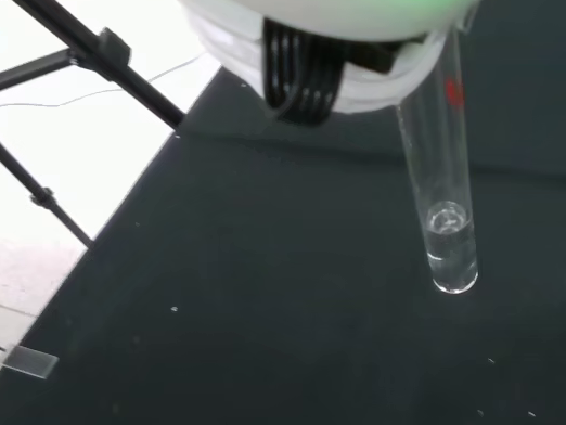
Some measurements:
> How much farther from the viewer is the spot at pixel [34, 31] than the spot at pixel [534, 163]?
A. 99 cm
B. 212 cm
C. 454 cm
B
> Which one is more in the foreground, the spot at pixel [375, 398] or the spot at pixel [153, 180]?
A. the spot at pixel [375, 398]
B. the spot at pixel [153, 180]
A
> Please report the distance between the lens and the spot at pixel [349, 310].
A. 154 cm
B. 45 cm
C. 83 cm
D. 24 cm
B
